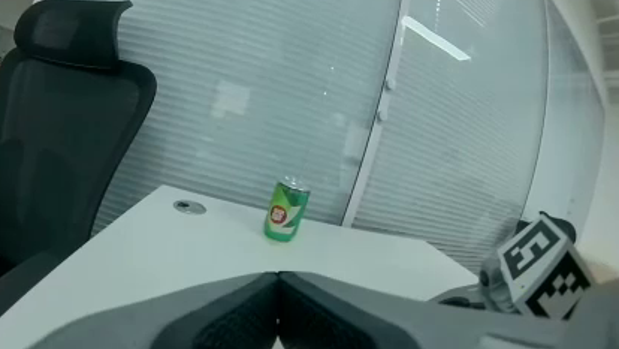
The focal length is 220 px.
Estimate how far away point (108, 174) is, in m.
0.383
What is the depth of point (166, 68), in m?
0.517
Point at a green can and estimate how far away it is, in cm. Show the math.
Location: (290, 196)
Opposite edges: (276, 238), (296, 180)
Size in the image = √((296 - 276)² + (238 - 180)²) = 61 px
Actual size ≈ 11.2 cm
Depth = focal length × actual size / size in the image = 220 × 11.2 / 61 = 40.4 cm
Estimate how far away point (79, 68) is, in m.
0.377
